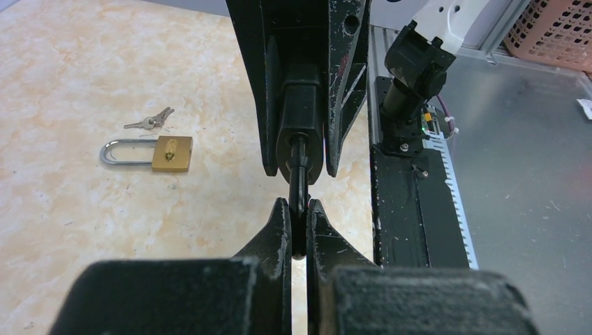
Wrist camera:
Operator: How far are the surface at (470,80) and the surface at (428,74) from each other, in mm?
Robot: 294 mm
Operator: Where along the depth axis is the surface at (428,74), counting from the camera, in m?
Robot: 0.422 m
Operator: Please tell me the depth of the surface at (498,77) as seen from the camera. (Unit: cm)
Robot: 66.7 cm
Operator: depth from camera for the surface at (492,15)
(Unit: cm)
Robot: 67.3 cm
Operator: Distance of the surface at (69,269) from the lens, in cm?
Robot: 31.4 cm
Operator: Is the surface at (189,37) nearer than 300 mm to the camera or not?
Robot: no
